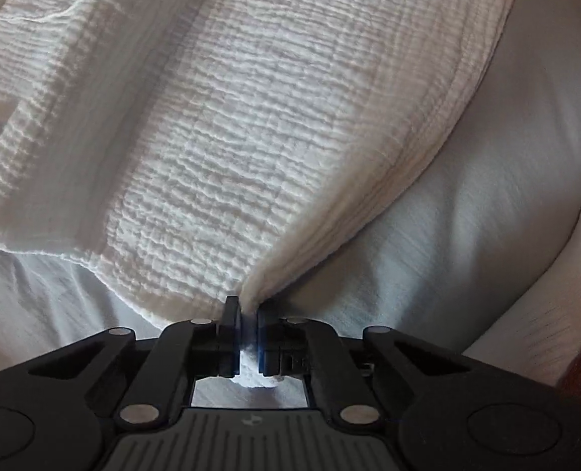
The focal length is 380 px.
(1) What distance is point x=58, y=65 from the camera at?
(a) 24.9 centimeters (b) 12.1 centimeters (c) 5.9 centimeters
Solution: (b)
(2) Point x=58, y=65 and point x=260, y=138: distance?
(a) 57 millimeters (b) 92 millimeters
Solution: (b)
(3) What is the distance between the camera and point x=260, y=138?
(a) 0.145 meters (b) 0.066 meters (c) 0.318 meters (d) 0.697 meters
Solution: (a)
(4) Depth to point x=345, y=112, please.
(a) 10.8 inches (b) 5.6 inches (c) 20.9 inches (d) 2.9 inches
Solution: (b)
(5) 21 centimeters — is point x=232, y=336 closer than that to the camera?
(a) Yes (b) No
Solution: (a)
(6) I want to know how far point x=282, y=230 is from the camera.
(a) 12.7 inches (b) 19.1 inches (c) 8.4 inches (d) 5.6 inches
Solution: (d)
